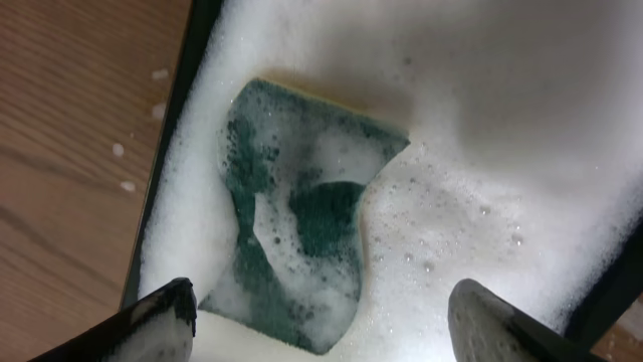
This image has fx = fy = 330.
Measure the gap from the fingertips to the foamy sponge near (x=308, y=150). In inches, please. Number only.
2.4

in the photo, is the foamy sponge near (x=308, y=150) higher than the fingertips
yes

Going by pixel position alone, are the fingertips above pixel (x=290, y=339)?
yes

